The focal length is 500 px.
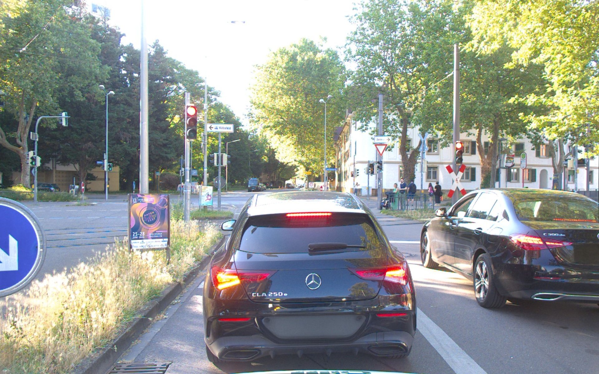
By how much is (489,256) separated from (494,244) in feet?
0.82

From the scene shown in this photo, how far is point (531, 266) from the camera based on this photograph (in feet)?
17.7

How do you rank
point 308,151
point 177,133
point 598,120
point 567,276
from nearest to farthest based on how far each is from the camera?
point 567,276 < point 598,120 < point 177,133 < point 308,151

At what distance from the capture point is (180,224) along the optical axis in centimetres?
1271

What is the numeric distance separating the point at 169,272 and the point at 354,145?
56820mm

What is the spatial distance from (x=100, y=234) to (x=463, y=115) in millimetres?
24922

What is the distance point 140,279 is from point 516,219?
4.61m

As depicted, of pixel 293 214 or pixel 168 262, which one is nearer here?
pixel 293 214

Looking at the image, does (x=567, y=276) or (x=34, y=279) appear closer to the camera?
(x=34, y=279)

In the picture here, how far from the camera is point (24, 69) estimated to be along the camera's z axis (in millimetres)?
35600

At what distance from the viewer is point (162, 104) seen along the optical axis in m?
64.4

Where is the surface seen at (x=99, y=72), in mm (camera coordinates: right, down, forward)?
(-17526, -9093, 43197)

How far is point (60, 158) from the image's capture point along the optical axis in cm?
6456

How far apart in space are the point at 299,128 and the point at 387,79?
930 inches

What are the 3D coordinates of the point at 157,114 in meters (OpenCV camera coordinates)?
(-18.26, -8.29, 62.67)

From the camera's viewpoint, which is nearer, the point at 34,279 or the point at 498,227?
the point at 34,279

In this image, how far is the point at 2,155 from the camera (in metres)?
51.8

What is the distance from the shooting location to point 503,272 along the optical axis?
570 cm

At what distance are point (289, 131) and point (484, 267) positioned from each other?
189 feet

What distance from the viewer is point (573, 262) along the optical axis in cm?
532

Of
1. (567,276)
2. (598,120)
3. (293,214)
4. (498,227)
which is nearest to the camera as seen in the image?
(293,214)

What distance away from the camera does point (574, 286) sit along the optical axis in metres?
5.26

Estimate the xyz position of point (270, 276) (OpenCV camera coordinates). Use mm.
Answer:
(-243, 638, 3626)
